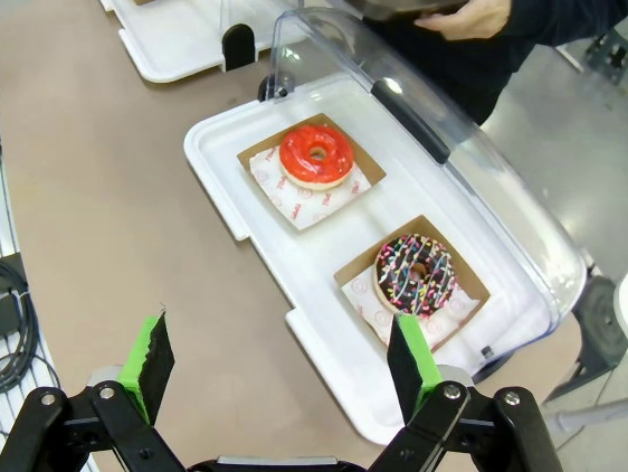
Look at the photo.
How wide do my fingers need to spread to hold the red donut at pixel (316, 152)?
0.092 meters
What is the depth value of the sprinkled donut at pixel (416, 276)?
0.415 meters
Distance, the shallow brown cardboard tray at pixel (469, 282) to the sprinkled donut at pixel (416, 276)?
0.073 meters
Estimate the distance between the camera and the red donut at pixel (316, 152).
0.499 meters
